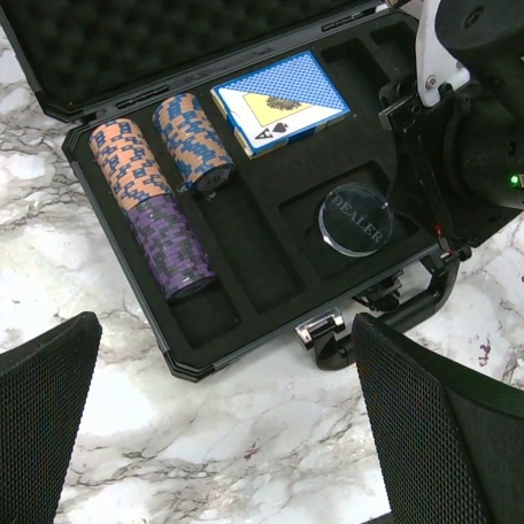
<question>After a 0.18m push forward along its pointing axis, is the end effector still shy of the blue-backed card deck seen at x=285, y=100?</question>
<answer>yes</answer>
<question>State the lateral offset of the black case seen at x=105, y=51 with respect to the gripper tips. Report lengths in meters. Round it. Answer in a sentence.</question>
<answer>The sideways correction needed to align the end effector with the black case is 0.10m left.</answer>
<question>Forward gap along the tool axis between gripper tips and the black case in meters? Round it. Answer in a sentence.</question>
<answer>The approach depth from the fingertips to the black case is about 0.26m.</answer>
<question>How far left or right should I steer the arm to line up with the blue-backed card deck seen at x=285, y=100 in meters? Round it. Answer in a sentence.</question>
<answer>Measured sideways from the fingers, the position of the blue-backed card deck seen at x=285, y=100 is 0.04m right.</answer>
